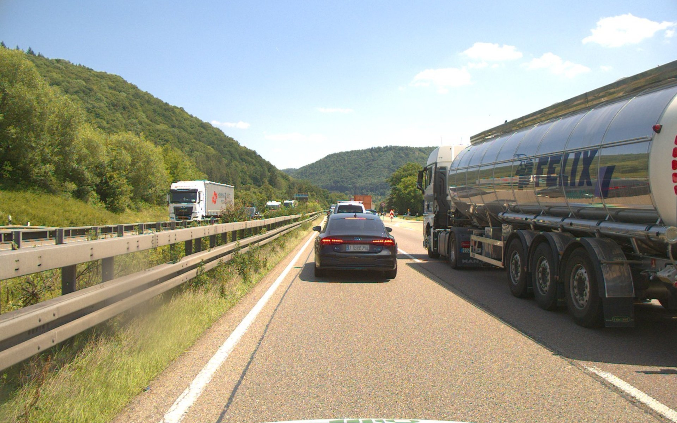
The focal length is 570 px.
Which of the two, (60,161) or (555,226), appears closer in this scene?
(555,226)

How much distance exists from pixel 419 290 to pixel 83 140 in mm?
54484

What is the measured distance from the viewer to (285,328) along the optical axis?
290 inches

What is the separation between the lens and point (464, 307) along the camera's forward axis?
9206mm

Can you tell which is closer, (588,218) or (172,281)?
(172,281)

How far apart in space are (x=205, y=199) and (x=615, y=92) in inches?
1673

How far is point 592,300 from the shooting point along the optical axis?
7542 mm

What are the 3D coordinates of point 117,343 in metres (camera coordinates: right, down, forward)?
(-2.20, 1.25, 5.52)

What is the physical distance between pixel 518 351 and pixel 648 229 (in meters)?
1.99

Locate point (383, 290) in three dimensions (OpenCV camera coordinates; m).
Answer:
(0.76, 1.51, 11.01)

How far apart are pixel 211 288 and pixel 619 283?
5869mm

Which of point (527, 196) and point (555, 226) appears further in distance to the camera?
point (527, 196)

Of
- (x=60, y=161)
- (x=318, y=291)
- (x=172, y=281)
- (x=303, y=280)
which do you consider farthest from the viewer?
(x=60, y=161)

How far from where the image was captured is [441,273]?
1426cm

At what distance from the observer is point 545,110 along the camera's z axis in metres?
11.2

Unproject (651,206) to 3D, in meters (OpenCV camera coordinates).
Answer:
(3.57, -0.02, 6.62)

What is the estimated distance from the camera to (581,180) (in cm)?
822

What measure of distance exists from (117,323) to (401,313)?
4.14 m

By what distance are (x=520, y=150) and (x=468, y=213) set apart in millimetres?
5618

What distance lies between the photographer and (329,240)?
11.9 m

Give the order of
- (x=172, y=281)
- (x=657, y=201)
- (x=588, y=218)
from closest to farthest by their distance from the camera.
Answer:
(x=657, y=201), (x=172, y=281), (x=588, y=218)

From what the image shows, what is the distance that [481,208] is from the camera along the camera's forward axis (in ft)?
46.8

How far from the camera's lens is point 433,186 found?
61.5 ft
